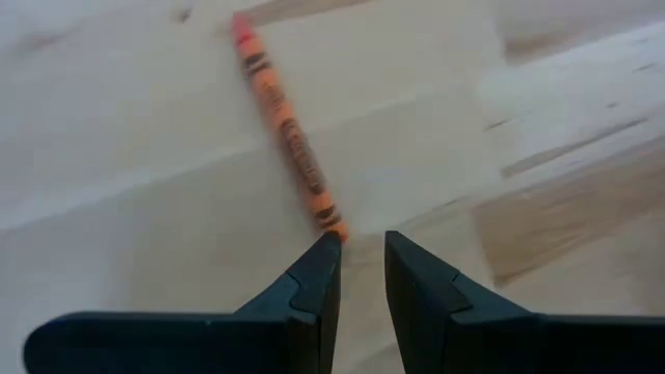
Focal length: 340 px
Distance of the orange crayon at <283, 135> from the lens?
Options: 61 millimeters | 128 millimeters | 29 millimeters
128 millimeters
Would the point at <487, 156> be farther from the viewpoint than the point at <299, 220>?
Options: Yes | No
Yes
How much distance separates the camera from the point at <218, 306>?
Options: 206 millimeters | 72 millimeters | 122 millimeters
122 millimeters
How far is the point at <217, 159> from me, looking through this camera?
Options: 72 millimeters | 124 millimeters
124 millimeters
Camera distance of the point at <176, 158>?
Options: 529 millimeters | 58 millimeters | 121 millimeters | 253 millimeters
121 millimeters
